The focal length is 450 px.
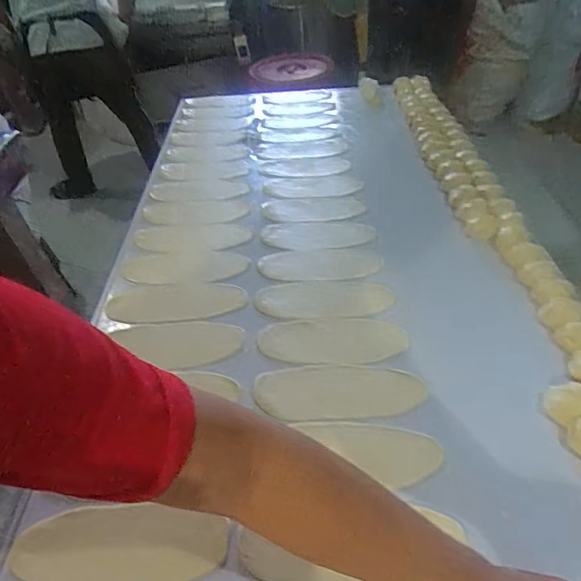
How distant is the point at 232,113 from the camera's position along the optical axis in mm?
1408

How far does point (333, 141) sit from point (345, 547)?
3.437 feet

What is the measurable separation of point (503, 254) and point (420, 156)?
1.248ft

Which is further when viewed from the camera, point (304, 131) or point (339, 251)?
point (304, 131)

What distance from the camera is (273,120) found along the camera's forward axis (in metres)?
1.347

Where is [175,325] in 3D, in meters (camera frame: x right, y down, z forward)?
(-0.188, 0.057, 0.737)

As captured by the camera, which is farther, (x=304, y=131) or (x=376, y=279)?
(x=304, y=131)

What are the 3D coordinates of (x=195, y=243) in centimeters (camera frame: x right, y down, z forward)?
(-19.1, -9.5, 90.5)

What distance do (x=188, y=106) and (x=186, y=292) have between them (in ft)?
2.924

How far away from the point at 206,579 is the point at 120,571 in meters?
0.091

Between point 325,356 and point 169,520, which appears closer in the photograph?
point 169,520

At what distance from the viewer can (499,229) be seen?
2.761 ft

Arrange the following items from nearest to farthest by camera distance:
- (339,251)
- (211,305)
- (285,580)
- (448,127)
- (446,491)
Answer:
(285,580) < (446,491) < (211,305) < (339,251) < (448,127)

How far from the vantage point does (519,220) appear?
858mm

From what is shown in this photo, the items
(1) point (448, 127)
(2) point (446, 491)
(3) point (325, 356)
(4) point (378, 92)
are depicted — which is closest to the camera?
(2) point (446, 491)

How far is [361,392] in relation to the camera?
2.141 ft

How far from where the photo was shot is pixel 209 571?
0.472m

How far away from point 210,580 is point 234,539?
43mm

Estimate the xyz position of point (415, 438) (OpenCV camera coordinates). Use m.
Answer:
(0.158, 0.187, 0.570)

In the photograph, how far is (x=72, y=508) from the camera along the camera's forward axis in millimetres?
519

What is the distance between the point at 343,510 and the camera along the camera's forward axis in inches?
14.29

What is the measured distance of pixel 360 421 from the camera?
1.921 ft

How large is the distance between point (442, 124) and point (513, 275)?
0.570 meters
